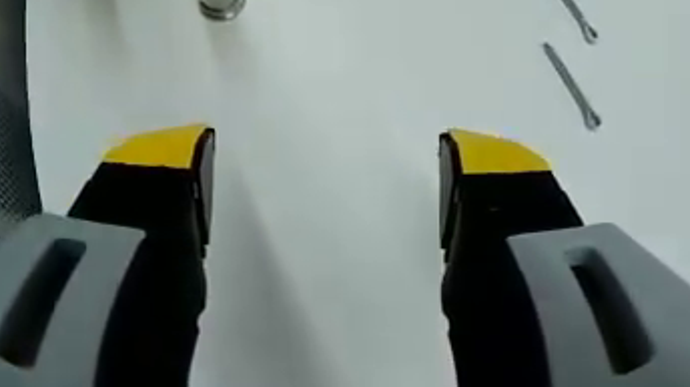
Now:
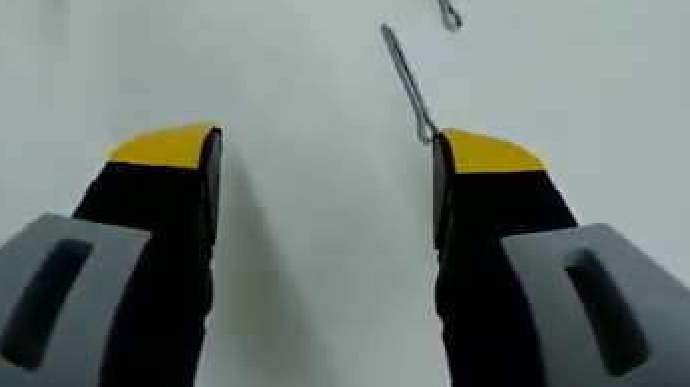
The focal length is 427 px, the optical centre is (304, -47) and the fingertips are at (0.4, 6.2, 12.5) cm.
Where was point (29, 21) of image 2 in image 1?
[207, 71]
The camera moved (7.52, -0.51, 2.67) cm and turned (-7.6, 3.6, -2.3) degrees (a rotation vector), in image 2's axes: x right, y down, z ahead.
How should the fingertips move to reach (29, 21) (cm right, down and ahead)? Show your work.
In image 1: (207, 71)
Lens distortion: too large to triangulate
Depth by eye ≈ 18.3 cm
Right of the camera ≈ -14.1 cm
Down from the camera ≈ 3.4 cm
Offset = (right, down, depth) - fingertips = (-14.1, 3.4, 18.3) - (0.4, 6.2, 12.5) = (-14.5, -2.8, 5.8) cm
Is that point where the fingertips would close? no
